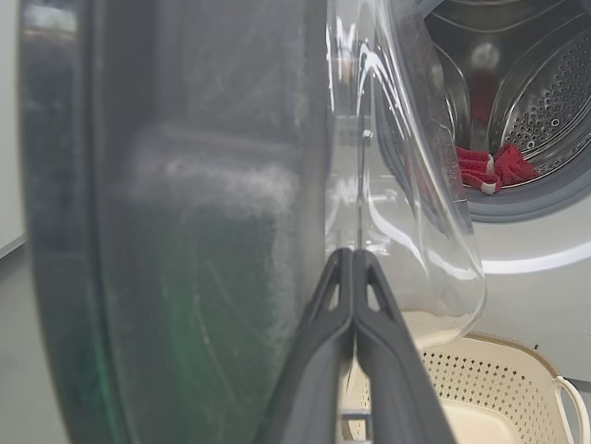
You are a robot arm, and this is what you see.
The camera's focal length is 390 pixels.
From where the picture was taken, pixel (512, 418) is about 20.4 inches away.
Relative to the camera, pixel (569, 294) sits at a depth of 19.0 inches.
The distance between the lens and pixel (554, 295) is 19.3 inches.
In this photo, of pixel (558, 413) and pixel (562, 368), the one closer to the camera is pixel (558, 413).
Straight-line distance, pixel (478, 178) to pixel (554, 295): 7.3 inches.
